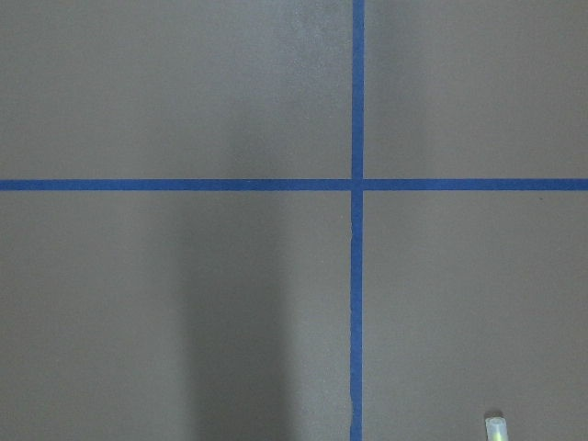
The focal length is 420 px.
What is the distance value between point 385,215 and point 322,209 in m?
0.054

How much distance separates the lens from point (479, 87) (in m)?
0.359

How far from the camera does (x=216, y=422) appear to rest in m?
0.371

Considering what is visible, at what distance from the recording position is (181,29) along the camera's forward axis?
376 mm

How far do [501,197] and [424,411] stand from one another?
0.192 meters

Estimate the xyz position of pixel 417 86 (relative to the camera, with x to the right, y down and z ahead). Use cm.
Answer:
(10.5, -11.3, 36.2)

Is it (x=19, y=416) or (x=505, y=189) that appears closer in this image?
(x=505, y=189)

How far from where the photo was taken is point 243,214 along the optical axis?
371 millimetres

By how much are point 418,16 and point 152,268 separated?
31.9cm

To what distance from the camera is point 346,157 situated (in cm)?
36.6

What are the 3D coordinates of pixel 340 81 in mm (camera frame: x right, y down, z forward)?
(40, -119, 367)

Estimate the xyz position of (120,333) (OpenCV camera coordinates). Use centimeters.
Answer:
(-15.4, 10.2, 37.6)

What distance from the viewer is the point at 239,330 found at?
1.215ft

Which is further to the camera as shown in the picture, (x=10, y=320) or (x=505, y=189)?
(x=10, y=320)

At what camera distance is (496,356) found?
35.7 centimetres

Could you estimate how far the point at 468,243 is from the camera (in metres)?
0.359

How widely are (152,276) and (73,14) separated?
24.8cm

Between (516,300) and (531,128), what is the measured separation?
0.146 m

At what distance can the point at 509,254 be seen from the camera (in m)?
0.356

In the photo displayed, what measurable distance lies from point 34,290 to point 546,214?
0.452 meters

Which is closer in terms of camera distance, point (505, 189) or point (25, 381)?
point (505, 189)
